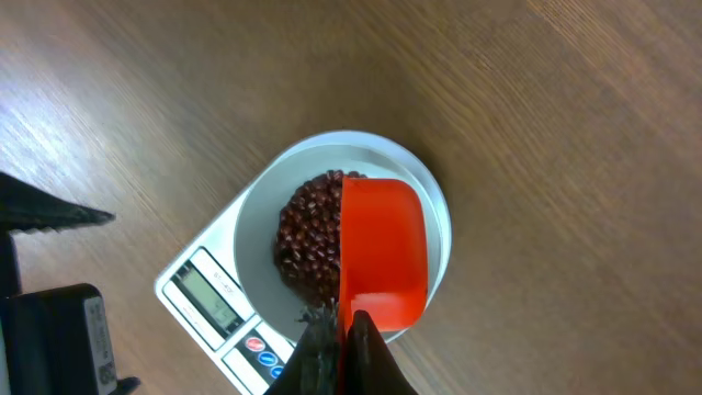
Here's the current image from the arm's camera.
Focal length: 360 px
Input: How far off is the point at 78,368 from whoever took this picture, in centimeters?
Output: Maybe 10.4 cm.
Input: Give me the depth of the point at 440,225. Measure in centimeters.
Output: The camera is 24.2 cm from the point at 440,225.
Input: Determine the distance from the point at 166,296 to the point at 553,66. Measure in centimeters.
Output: Around 35.7 cm.
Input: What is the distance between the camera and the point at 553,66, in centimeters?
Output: Around 27.6 cm.
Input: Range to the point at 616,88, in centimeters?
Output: 27.2 cm.
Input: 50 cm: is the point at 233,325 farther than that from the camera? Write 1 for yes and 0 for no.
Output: 0
